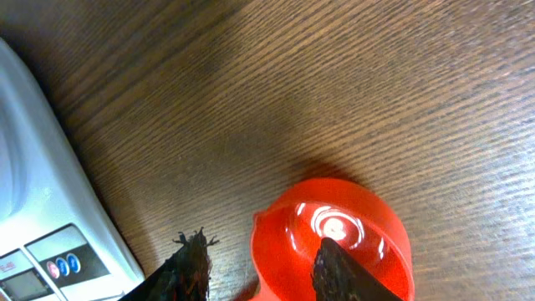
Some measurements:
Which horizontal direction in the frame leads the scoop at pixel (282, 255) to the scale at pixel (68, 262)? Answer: Left
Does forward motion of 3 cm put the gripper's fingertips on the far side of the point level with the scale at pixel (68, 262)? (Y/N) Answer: N
